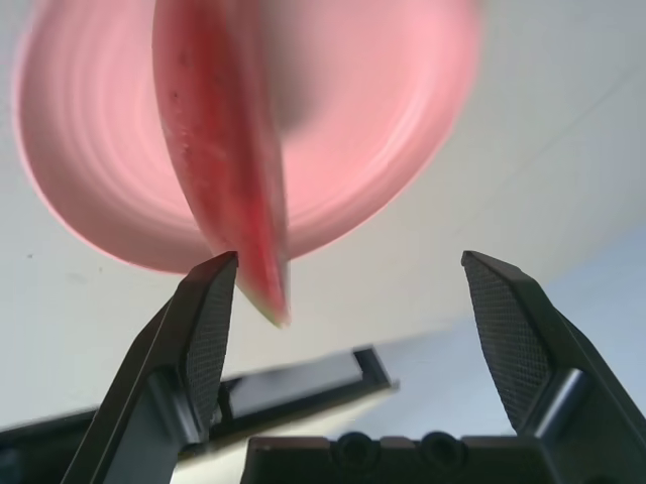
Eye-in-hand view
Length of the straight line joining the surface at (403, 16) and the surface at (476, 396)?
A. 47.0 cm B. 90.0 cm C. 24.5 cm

B

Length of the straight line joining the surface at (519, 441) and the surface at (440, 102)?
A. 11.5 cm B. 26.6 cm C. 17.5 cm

C

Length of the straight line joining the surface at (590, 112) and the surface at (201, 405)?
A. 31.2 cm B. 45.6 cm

A

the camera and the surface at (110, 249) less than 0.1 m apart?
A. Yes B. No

B

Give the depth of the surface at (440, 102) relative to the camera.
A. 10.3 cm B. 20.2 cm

B

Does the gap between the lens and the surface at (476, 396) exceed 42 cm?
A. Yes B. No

A

